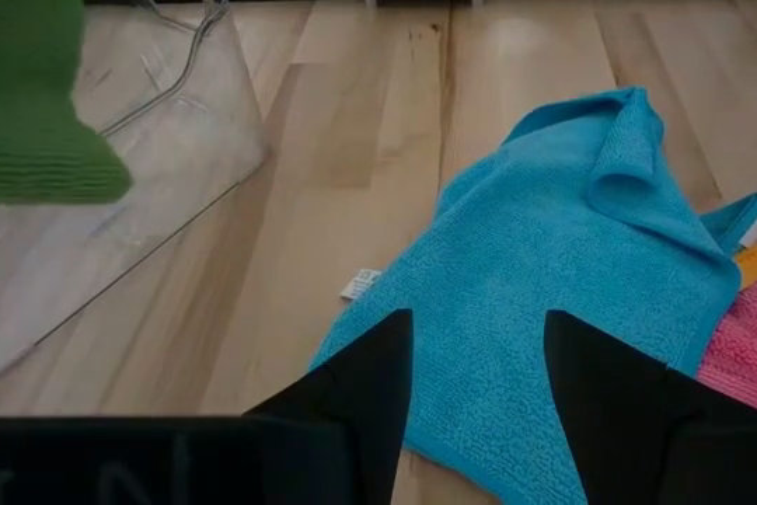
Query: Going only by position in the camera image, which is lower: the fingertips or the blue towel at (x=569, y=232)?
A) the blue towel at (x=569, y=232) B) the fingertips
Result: B
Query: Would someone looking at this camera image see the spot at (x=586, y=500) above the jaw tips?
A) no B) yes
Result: A
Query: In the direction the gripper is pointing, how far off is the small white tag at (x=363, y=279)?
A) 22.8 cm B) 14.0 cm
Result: B
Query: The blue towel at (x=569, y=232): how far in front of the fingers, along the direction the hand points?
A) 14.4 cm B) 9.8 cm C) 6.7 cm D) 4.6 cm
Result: A
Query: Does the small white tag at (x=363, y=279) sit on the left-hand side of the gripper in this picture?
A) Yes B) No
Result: A
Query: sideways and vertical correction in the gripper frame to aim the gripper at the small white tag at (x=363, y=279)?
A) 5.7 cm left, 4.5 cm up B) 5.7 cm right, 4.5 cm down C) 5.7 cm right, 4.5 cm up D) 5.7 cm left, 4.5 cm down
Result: D
